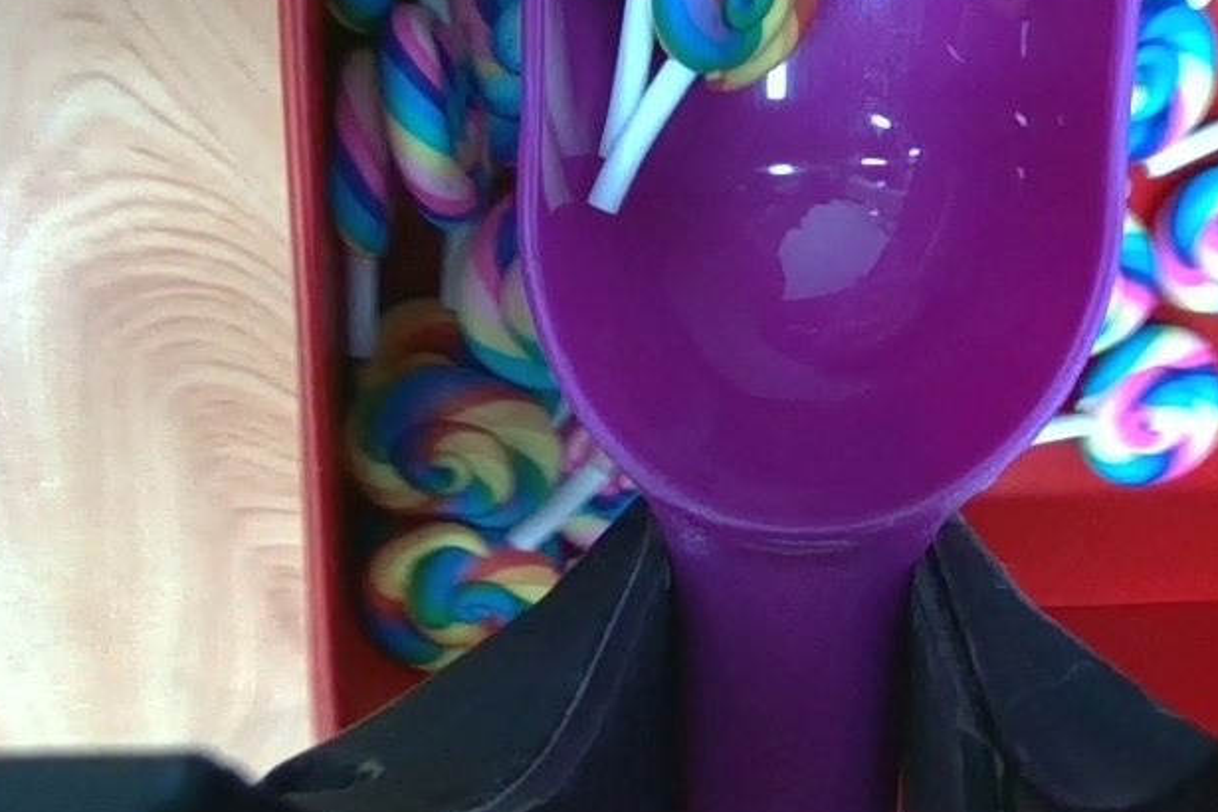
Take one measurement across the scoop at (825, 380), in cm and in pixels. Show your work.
True size ≈ 4.5 cm
Endpoints: (559, 377), (1067, 384)
Apparent size = √((1067 − 559)² + (384 − 377)²) = 508 px
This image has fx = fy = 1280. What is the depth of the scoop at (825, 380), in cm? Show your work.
Distance = focal length × true size / apparent size = 1280 × 4.5 / 508 = 11.3 cm
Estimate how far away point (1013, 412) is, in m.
0.113
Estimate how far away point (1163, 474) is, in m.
0.200
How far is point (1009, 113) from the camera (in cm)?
11.8
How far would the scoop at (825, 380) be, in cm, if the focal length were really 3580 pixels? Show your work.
Distance = focal length × true size / apparent size = 3580 × 4.5 / 508 = 31.7 cm
